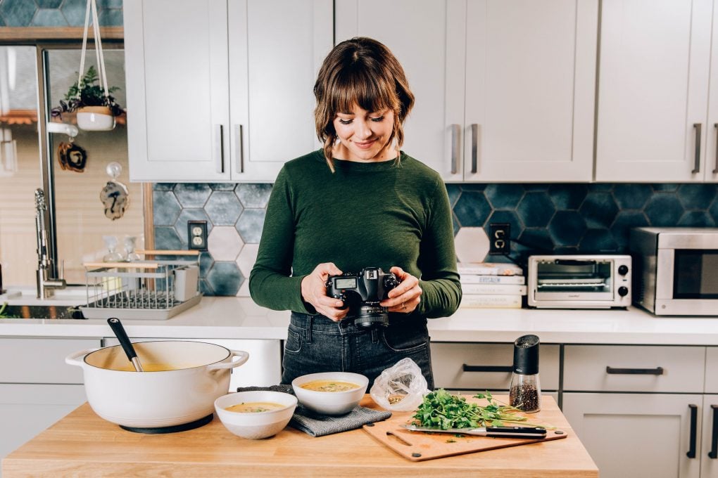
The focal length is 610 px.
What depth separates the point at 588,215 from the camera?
2734 mm

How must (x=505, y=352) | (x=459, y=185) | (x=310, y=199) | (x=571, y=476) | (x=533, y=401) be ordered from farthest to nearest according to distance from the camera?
1. (x=459, y=185)
2. (x=505, y=352)
3. (x=310, y=199)
4. (x=533, y=401)
5. (x=571, y=476)

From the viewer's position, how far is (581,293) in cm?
245

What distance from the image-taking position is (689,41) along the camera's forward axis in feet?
7.64

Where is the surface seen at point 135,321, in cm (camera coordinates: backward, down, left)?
(-227, 31, 83)

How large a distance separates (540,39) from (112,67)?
1.91 metres

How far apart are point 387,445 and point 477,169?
151 cm

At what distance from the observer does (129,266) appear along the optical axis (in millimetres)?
2357

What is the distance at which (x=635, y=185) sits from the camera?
2.71 m

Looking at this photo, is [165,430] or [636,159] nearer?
[165,430]

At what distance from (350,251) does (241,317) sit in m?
0.96

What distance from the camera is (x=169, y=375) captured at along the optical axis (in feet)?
3.54

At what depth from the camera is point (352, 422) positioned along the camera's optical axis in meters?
1.17

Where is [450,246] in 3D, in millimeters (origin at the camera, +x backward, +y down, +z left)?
(-1630, 20, -244)

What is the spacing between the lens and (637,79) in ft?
7.70

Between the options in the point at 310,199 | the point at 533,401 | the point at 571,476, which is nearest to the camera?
the point at 571,476

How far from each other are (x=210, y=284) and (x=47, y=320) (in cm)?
73

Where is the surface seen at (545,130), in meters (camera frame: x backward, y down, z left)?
(-2.37, -0.42, -0.72)

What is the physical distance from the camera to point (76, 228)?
2900mm

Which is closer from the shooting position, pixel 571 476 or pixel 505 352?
pixel 571 476

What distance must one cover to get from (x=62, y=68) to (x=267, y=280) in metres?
2.03

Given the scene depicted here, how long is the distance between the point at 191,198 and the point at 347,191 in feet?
4.77

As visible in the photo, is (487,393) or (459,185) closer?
(487,393)
